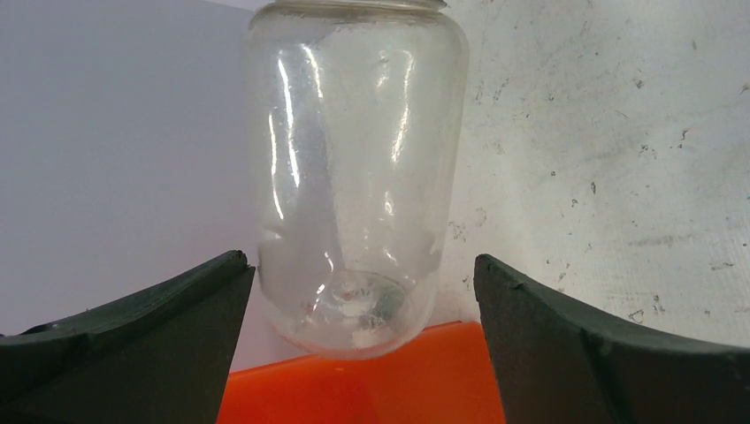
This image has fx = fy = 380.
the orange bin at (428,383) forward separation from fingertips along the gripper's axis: 1.6 inches.
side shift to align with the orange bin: Right 2.6 inches.
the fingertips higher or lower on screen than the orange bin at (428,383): Higher.
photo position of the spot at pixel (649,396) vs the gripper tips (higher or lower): Lower.
